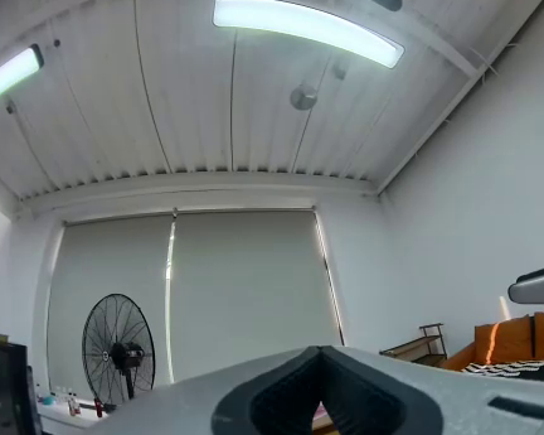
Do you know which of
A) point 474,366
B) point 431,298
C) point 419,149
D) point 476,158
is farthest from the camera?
point 419,149

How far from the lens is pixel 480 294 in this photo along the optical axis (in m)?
1.000

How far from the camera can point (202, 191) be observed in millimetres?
2268

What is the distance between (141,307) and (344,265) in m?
2.204

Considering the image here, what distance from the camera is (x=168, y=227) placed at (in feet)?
7.180

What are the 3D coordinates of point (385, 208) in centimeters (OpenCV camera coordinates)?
(164.7, -18.1, 248.0)

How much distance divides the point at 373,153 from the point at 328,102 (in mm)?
971

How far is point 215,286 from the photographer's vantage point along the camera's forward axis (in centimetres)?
187.5

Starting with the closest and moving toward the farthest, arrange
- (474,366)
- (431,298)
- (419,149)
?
(474,366)
(431,298)
(419,149)

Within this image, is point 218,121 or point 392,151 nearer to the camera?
point 218,121

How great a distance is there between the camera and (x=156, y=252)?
2006 mm

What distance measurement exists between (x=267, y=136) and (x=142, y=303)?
2.127 meters

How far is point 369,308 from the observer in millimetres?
1689

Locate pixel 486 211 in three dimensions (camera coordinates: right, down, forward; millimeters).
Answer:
(1916, -167, 1081)

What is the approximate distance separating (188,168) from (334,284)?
7.108ft

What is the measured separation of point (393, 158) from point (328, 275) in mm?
1778

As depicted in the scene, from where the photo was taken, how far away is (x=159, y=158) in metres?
2.056

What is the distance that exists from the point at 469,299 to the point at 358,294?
117.7cm

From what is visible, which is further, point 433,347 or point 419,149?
point 419,149

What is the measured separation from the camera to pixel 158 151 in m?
1.988

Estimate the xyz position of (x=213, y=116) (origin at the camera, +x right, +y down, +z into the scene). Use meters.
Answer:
(-0.567, -0.952, 1.758)

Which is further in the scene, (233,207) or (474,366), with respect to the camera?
(233,207)

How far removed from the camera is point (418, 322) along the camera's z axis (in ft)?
5.277
